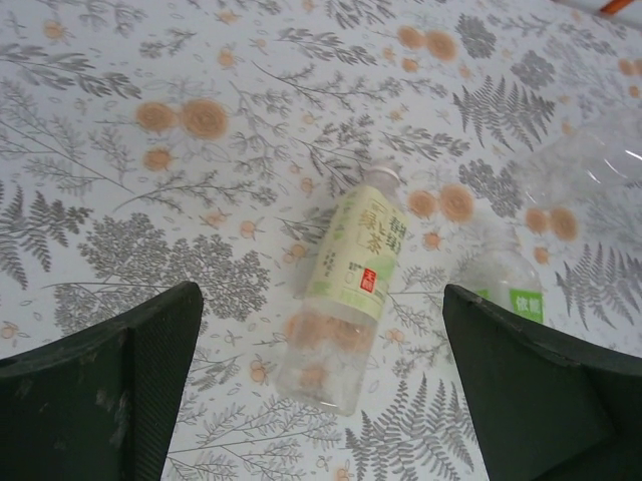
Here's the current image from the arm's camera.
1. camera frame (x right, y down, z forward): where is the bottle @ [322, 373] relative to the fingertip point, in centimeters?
[0.3, 8.5, 16.0]
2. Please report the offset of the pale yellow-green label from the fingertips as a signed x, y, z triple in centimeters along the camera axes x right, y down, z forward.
[3.7, -2.7, 15.5]
